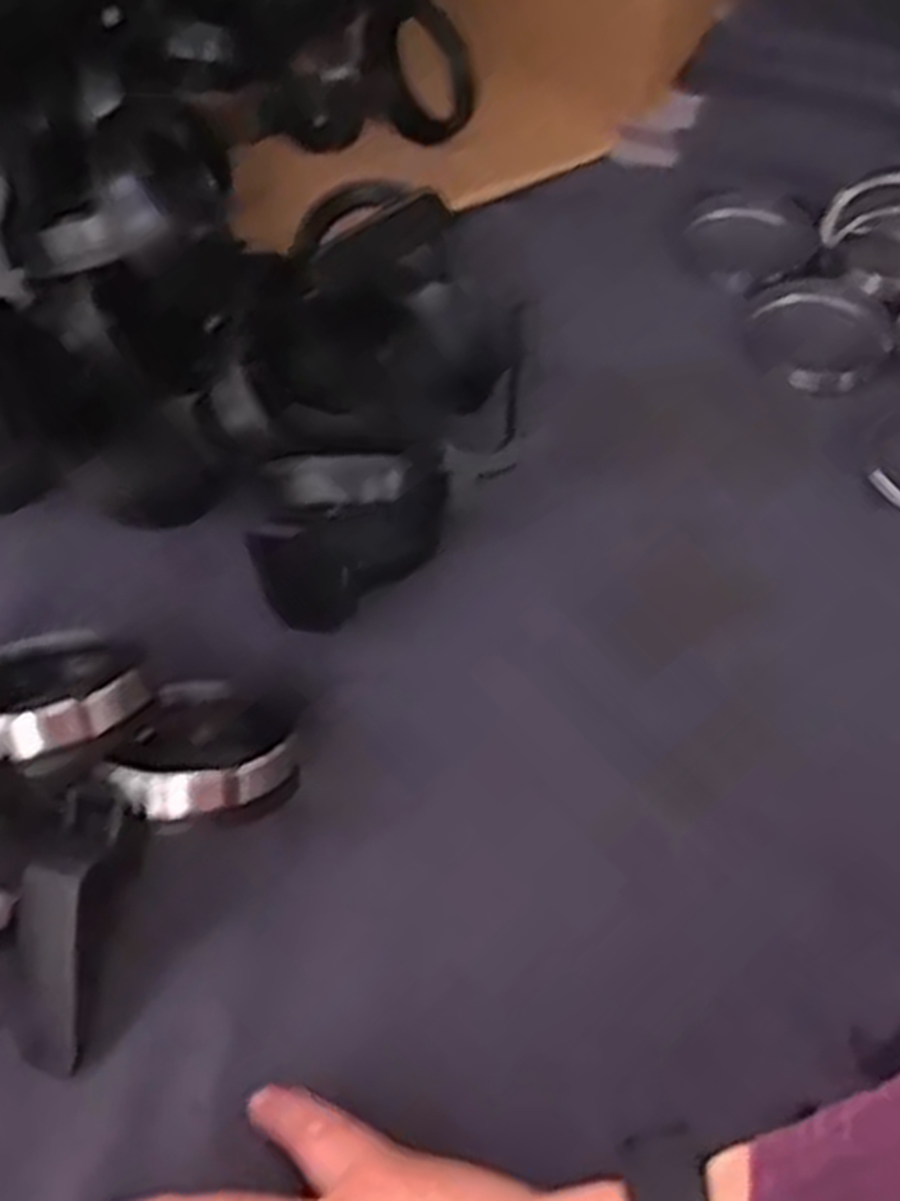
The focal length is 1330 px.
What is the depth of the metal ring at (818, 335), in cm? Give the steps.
Edge pixels: (744, 335), (893, 335)
Physical size ≈ 7.2 cm
Size in pixels = 893 - 744 = 149 px
Distance from the camera = focal length * physical size / size in pixels = 1330 * 7.2 / 149 = 64.3 cm
